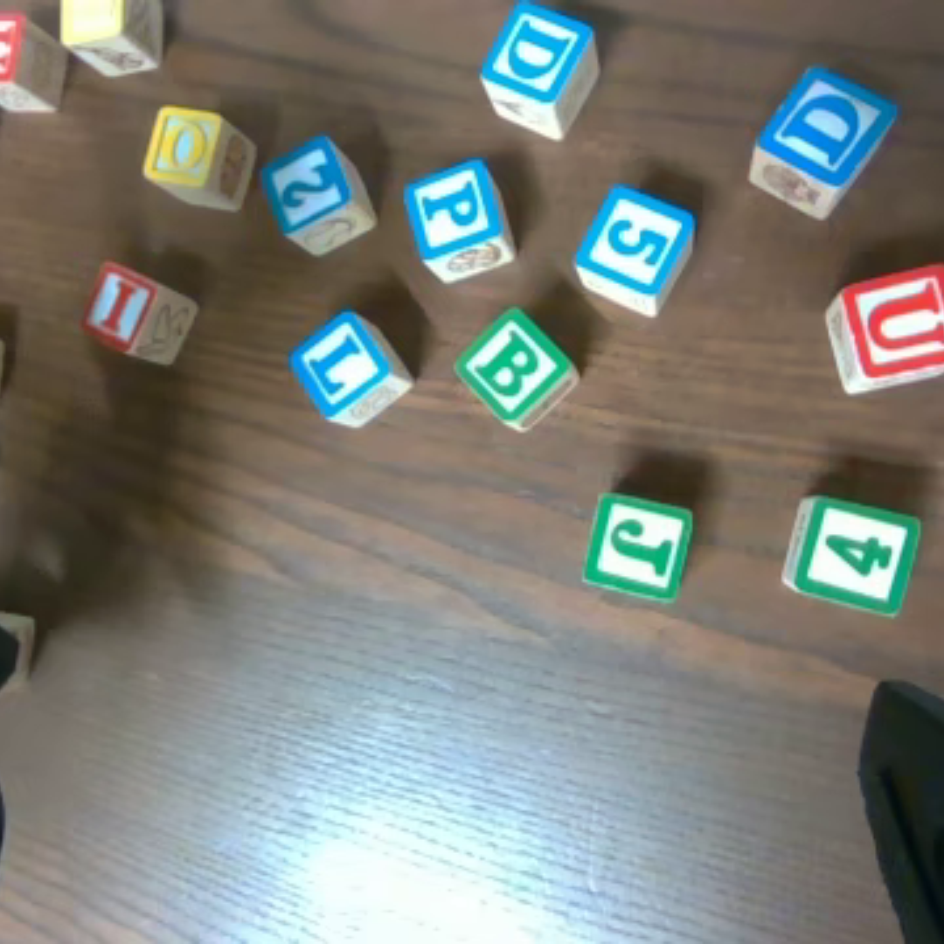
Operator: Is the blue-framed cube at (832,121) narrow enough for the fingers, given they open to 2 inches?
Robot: Yes.
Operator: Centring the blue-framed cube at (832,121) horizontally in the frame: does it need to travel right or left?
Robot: Left.
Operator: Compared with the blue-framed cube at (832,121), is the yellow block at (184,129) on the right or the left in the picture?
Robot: Left.
